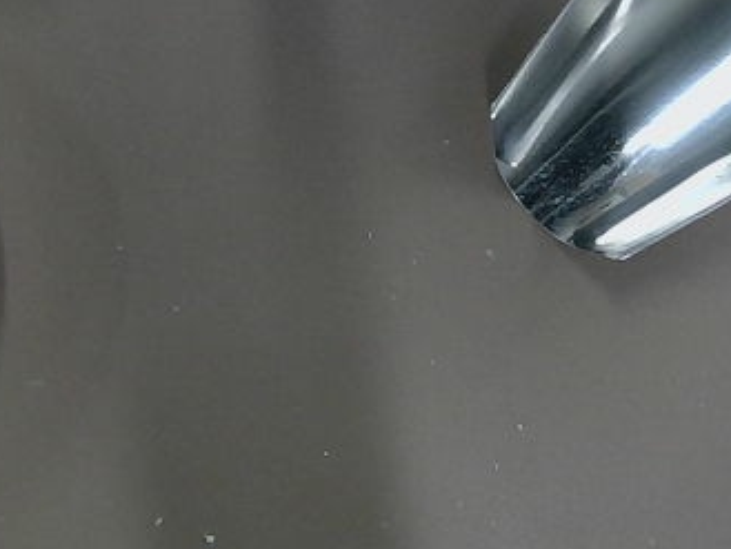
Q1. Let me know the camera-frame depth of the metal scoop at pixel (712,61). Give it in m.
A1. 0.335 m

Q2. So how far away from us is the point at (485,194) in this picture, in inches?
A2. 14.5 in

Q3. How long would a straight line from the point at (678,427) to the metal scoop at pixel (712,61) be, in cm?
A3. 13.0 cm

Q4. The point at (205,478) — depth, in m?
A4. 0.385 m

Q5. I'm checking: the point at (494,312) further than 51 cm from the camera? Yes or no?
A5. no

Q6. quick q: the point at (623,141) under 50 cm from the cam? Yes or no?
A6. yes

